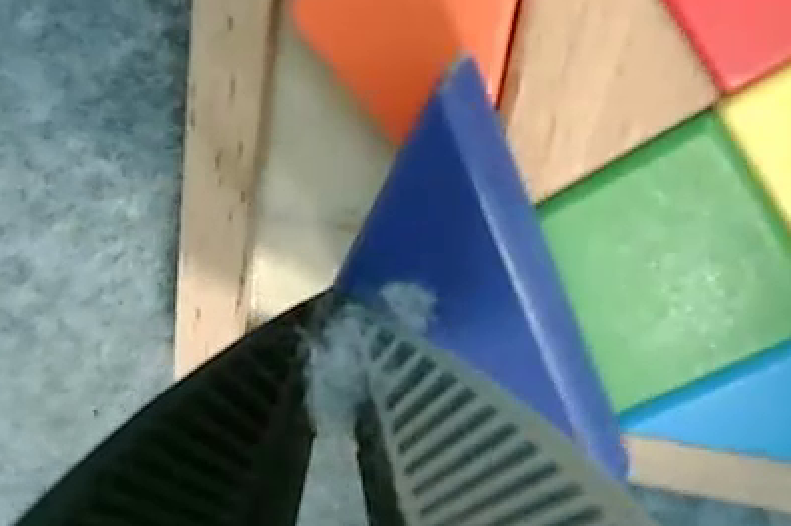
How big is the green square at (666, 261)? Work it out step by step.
True size ≈ 2.7 cm
Edges: (572, 304), (774, 213)
Size in the image = √((774 − 572)² + (304 − 213)²) = 222 px
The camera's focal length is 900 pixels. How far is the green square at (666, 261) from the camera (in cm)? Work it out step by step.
Distance from the camera = focal length × true size / size in the image = 900 × 2.7 / 222 = 10.9 cm
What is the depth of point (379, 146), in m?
0.118
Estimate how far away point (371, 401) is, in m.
0.104
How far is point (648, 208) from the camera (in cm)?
11.0
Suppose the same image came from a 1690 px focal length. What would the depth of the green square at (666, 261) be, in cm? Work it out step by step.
Distance from the camera = focal length × true size / size in the image = 1690 × 2.7 / 222 = 20.6 cm
